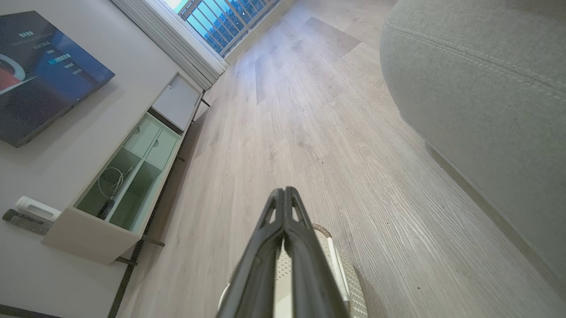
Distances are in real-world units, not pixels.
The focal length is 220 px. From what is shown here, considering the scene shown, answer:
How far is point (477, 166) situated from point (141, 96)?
9.046ft

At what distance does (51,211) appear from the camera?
1187mm

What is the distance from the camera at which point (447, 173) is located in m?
0.508

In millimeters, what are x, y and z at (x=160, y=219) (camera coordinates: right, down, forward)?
(-902, 453, 1624)

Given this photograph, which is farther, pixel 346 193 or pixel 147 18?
pixel 147 18

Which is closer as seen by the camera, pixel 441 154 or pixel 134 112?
pixel 441 154

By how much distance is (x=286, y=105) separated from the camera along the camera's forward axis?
4.362 ft

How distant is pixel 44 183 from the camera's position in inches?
48.73

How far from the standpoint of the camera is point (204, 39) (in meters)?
3.411

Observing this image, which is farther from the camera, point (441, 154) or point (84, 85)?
point (84, 85)

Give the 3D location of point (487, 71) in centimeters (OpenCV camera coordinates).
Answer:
(19.5, -8.4, 20.3)

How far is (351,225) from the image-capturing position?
23.39 inches

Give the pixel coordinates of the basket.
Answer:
[349, 274]

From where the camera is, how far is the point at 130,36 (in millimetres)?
2789

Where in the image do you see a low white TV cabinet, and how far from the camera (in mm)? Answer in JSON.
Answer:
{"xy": [128, 176], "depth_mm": 1415}

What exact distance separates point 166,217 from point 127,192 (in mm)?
393

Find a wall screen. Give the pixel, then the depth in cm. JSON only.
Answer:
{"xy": [40, 66], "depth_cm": 148.8}

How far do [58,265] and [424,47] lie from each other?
1.825 meters

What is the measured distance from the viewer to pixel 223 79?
3387 millimetres

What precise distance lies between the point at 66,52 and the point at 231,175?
1.839 meters
